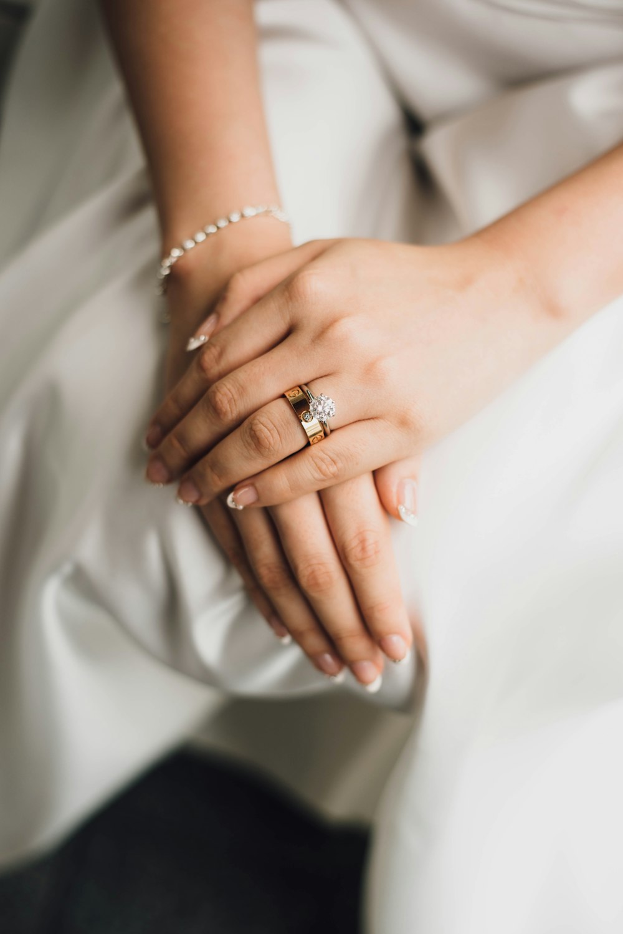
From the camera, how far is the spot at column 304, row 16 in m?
0.47

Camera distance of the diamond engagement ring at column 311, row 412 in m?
0.35

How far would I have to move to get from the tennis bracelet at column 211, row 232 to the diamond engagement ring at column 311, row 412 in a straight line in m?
0.10

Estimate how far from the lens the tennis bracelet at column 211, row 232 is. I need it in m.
0.40

